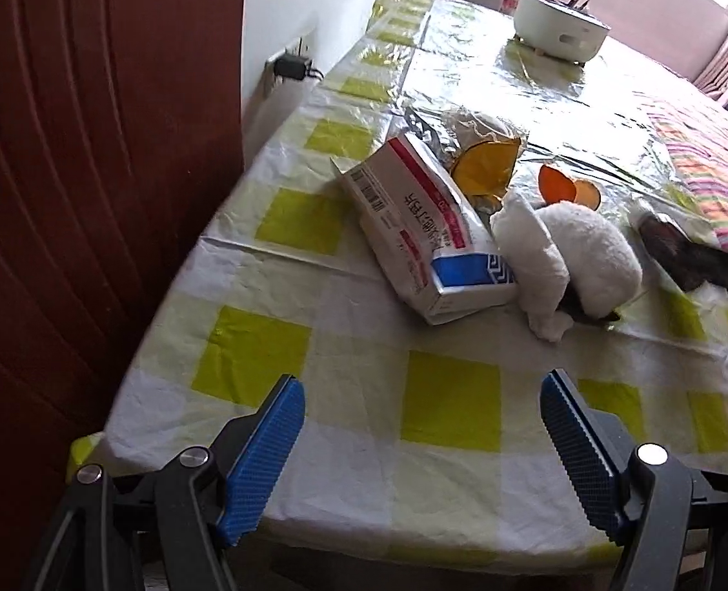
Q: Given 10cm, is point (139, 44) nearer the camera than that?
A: No
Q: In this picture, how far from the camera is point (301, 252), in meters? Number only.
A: 0.257
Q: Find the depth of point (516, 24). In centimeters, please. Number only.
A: 65.4
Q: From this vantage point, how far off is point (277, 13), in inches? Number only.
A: 23.6
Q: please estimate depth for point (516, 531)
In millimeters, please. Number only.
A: 168
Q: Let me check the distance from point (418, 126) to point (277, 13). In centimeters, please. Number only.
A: 48.1
